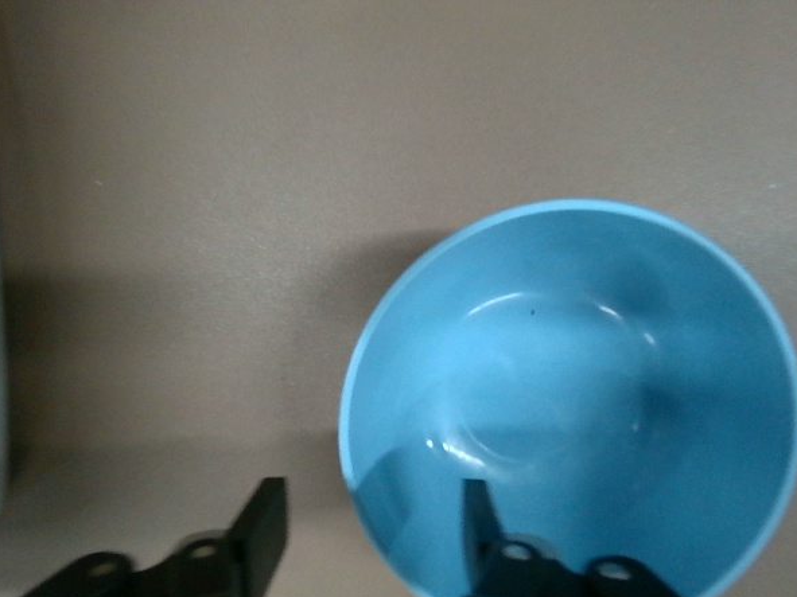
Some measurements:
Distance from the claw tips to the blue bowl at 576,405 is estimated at 9.1 cm.
